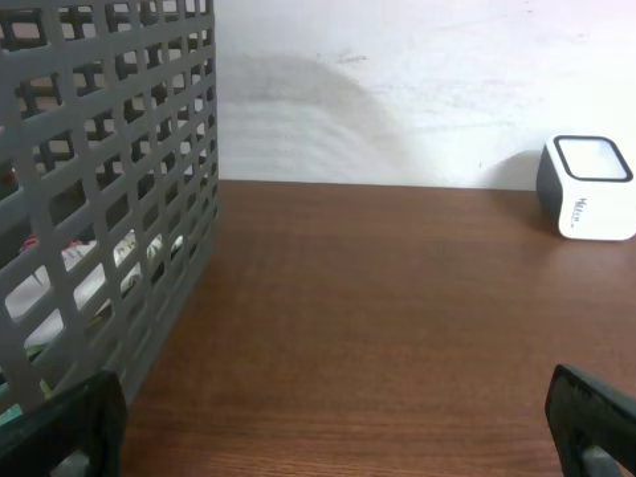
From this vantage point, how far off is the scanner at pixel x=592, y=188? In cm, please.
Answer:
45.9 centimetres
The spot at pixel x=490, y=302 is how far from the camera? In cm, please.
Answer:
39.5 centimetres
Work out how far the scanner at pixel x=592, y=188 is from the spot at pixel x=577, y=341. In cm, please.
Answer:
19.9 centimetres
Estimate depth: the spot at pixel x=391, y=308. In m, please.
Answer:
0.394 metres
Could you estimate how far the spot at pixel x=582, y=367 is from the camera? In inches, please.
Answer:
12.7 inches
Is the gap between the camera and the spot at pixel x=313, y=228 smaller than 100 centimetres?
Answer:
Yes
